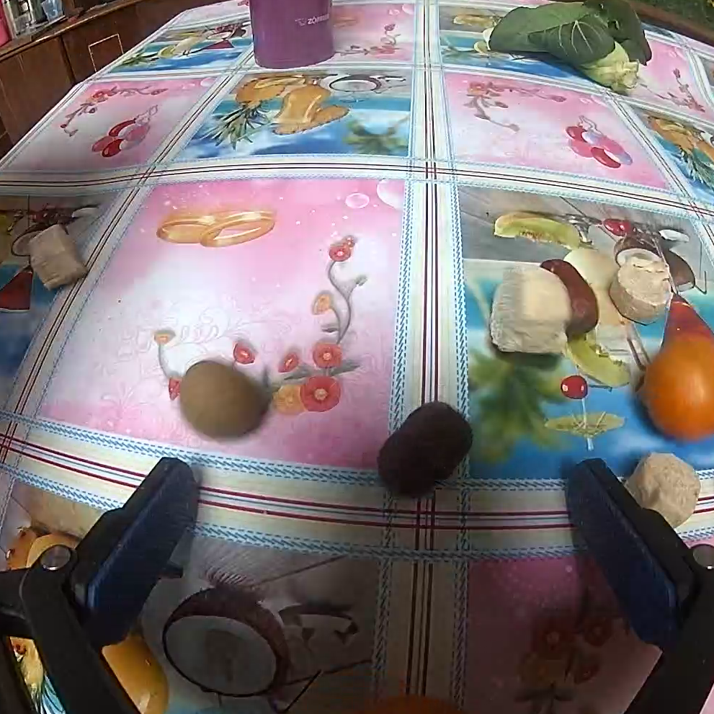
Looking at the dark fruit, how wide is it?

1.8cm

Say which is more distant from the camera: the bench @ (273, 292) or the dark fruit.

the bench

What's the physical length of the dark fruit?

2.7cm

